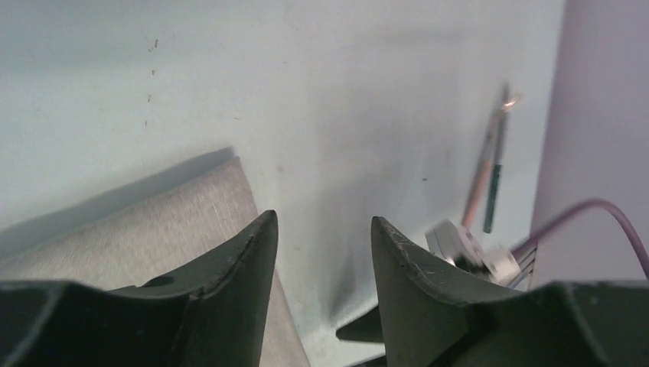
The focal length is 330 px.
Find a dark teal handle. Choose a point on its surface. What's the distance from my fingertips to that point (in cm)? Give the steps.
Where the fingertips would meet: pixel (322, 224), depth ≈ 14.9 cm
Dark teal handle: pixel (494, 183), depth ≈ 50.2 cm
Forward = object depth − fingertip depth = 50.2 − 14.9 = 35.3 cm
Right of the fingertips ≈ 26.0 cm
Down from the fingertips ≈ -2.1 cm
Total distance = √(forward² + right² + down²) = √(35.3² + 26.0² + (-2.1)²) = 43.9 cm
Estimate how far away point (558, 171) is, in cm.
64.5
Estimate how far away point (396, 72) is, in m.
0.318
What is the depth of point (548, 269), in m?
0.727
